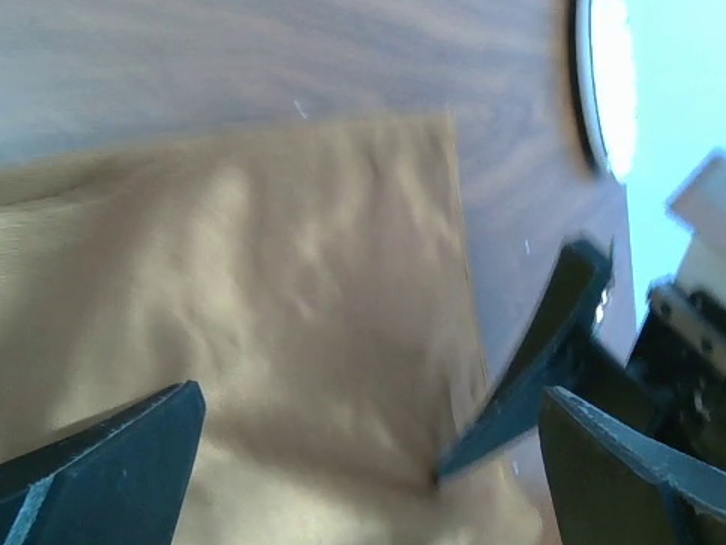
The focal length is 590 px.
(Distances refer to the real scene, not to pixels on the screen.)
What is the direct line distance between the spot at pixel (231, 376) and the spot at pixel (365, 66)?
The spot at pixel (231, 376) and the spot at pixel (365, 66) are 13.3 cm apart.

Estimate the distance between the camera and the spot at pixel (104, 314).
The distance between the lens and the spot at pixel (104, 314) is 13.8 cm.

Can you estimate how far the spot at pixel (104, 475) is from the spot at pixel (608, 427)?
The distance of the spot at pixel (608, 427) from the spot at pixel (104, 475) is about 9.3 cm.

Is the spot at pixel (104, 475) located more distant from the camera compared to the spot at pixel (255, 66)? True or false?
false

Distance of the spot at pixel (608, 427) from the lens?
Seen from the camera, the spot at pixel (608, 427) lies at a depth of 11.0 cm.

